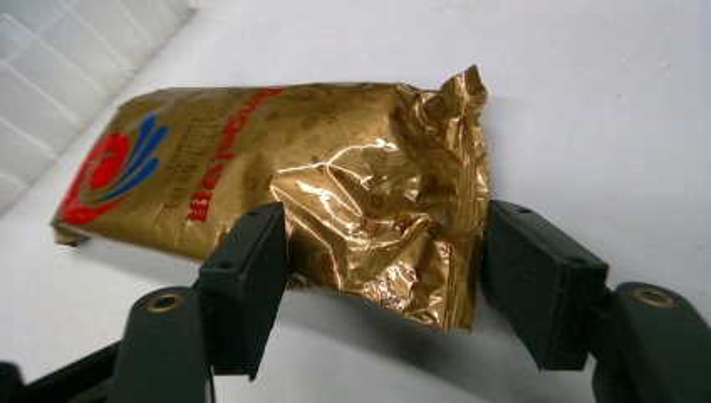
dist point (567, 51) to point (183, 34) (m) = 0.25
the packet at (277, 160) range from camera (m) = 0.13
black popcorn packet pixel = Not visible.
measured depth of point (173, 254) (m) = 0.13
